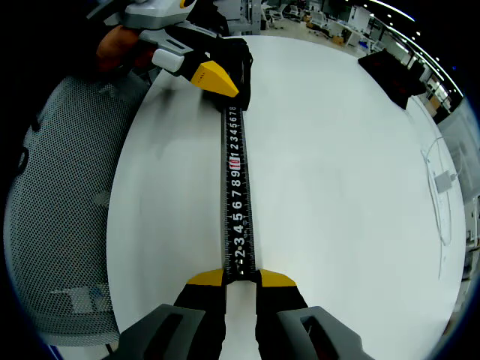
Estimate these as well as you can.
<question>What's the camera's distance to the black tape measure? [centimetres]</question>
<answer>It's roughly 11.2 cm from the lens.</answer>
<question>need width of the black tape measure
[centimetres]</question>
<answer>Probably around 2.0 cm.</answer>
